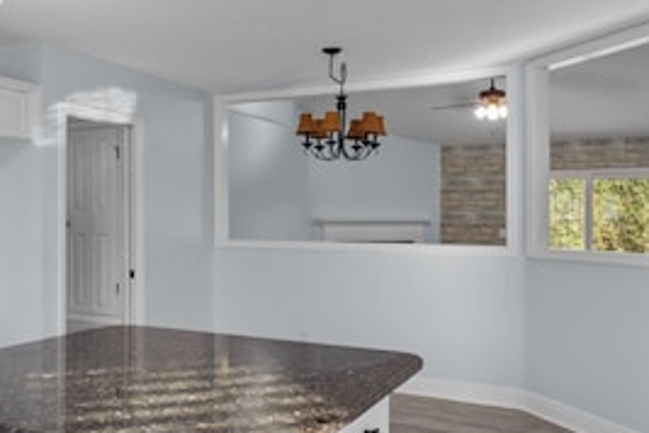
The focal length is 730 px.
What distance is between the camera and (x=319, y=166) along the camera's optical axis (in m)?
8.66

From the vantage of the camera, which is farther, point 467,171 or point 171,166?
point 467,171

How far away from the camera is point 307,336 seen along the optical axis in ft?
19.5

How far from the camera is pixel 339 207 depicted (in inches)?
349

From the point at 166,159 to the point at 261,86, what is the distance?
0.99 m

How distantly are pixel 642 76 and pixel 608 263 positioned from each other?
150cm

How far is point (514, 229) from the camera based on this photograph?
17.2 feet

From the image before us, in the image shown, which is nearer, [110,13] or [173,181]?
[110,13]

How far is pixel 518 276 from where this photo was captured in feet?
17.2

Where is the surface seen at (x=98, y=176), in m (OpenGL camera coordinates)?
(-1.73, 0.31, -5.35)

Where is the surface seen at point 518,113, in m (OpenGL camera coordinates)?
(1.27, 0.70, -5.18)

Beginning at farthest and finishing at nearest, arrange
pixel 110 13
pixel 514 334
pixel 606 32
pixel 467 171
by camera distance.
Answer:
pixel 467 171
pixel 514 334
pixel 606 32
pixel 110 13

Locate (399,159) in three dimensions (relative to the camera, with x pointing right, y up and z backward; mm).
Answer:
(888, 726, -9439)

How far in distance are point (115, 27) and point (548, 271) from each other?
313 cm

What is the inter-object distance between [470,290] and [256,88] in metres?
2.29

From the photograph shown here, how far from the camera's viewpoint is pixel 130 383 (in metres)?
1.93

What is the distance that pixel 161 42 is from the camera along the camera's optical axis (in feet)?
14.1

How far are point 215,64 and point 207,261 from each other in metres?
1.86

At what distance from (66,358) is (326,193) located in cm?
664

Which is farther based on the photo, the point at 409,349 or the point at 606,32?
the point at 409,349

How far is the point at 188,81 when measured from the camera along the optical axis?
554cm

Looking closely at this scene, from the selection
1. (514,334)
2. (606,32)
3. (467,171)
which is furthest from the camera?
(467,171)

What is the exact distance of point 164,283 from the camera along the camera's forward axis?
5.49 m
